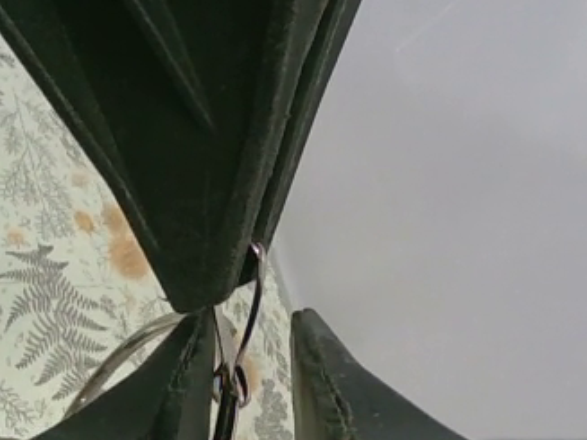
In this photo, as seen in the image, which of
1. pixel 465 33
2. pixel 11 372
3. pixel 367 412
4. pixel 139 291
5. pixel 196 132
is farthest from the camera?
pixel 465 33

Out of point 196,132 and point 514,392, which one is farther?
point 514,392

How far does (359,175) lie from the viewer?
2.764ft

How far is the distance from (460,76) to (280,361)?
0.372 metres

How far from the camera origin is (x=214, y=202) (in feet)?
0.413

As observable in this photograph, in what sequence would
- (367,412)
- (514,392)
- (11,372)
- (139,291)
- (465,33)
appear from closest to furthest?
1. (367,412)
2. (11,372)
3. (139,291)
4. (514,392)
5. (465,33)

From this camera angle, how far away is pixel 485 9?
0.776 metres

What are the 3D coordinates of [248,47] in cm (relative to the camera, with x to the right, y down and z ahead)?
(-0.8, -2.8, 11.6)

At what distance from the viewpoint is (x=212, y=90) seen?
0.395 feet

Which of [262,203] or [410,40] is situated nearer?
[262,203]

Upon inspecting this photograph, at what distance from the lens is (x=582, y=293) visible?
2.224ft

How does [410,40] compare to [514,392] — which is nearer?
[514,392]

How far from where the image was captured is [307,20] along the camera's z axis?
0.114m

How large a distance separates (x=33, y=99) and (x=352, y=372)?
622mm

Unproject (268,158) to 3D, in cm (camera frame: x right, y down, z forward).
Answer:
(-0.5, -1.1, 12.5)

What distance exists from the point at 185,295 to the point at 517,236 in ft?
2.092

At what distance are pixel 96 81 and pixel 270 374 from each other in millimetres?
652

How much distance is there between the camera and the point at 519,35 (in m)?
0.750

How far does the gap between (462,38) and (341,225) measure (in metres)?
0.250

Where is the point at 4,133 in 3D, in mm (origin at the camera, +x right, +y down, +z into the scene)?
(-255, -76, 607)

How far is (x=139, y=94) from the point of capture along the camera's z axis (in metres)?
0.125

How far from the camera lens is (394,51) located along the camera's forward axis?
0.838m

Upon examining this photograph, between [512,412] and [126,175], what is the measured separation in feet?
2.140
